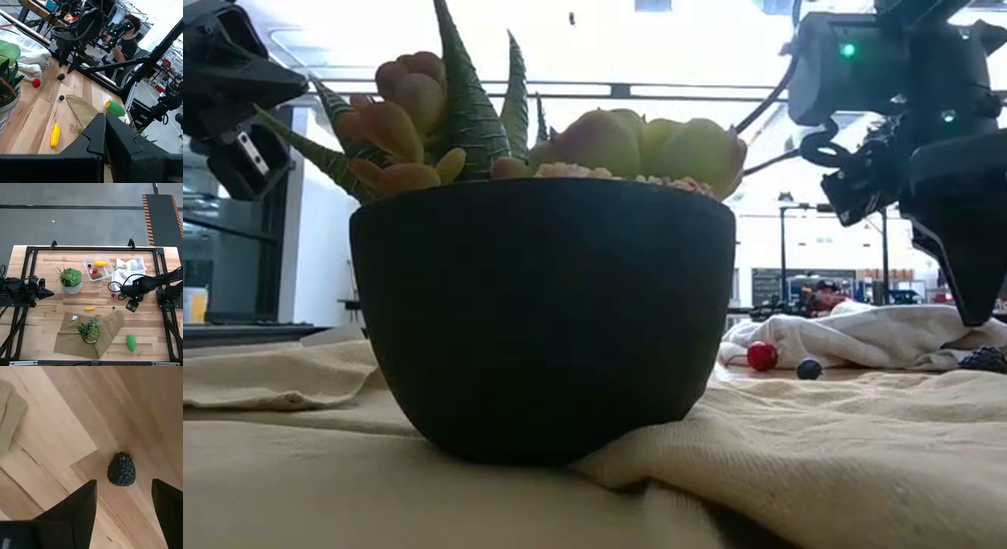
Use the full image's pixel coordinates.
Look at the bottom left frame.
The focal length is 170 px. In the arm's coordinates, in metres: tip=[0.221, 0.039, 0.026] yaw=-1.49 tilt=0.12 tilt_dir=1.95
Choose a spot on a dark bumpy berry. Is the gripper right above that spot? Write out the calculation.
Dark bumpy berry: at (122, 469)
Going straight down, the gripper lands at: (127, 470)
Gap right in the image ≈ -0.004 m
Gap up in the image ≈ 0.000 m
Image right, in the arm's axes = (cos(yaw), sin(yaw)) = (cos(-1.49), sin(-1.49)) = (0.081, -0.997)
Image up, in the arm's axes = (-sin(yaw), cos(yaw)) = (0.997, 0.081)
Move = gap right × image right + gap up × image up = -0.004 × (0.081, -0.997) + 0.000 × (0.997, 0.081) = (0.000, 0.004) m
Target = tip + move = (0.221, 0.039) + (0.000, 0.004) = (0.221, 0.043) m
Length of the move = √(0.000² + 0.004²) = 0.004 m
Lined up (within 0.02 m)? 0.004 < 0.02, so yes
